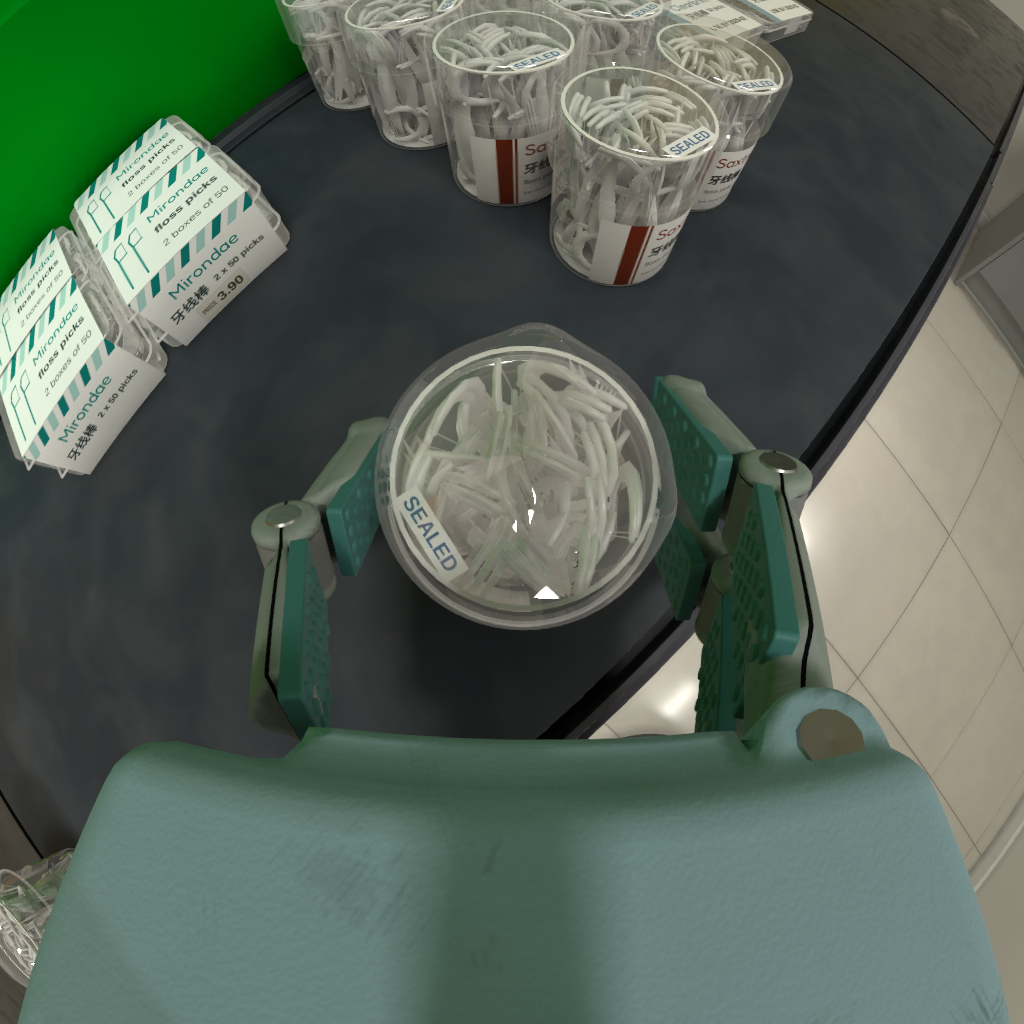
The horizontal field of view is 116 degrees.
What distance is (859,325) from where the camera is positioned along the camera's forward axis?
0.628 ft

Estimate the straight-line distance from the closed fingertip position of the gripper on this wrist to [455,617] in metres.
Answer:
0.074

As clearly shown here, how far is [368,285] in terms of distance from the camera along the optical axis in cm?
19.7

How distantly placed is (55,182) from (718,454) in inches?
12.88

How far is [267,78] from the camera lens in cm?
19.9

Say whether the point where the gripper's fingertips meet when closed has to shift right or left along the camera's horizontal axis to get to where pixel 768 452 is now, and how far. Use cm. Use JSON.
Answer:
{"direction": "right", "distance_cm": 4.7}

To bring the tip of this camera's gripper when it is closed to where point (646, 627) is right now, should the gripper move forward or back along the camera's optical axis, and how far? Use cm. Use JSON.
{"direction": "forward", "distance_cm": 4.9}

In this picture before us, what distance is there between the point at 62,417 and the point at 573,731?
0.249 metres

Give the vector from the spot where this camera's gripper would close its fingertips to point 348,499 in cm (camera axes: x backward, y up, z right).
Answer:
(2.7, -0.8, -3.7)

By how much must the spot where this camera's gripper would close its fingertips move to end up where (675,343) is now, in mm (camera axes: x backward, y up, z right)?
(-61, 58, 63)

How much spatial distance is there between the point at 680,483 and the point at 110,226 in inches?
10.30

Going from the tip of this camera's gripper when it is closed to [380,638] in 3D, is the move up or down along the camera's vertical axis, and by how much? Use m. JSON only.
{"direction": "down", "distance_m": 0.057}

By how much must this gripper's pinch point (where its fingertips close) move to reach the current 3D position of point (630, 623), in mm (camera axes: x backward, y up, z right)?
(-50, -51, 41)

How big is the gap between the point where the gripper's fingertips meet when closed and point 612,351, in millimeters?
89

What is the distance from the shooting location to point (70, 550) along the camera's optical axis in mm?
187

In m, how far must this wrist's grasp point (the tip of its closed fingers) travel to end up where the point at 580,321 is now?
0.094

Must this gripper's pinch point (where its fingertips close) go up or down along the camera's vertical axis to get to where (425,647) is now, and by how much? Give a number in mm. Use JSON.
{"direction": "down", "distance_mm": 60}

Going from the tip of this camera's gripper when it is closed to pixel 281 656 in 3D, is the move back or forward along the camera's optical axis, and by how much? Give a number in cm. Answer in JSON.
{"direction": "back", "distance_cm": 6.4}

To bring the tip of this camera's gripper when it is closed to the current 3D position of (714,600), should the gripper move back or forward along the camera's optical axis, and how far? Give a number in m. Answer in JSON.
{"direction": "back", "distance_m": 0.028}

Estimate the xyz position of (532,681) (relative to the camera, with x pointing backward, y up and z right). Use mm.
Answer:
(-178, -62, 7)
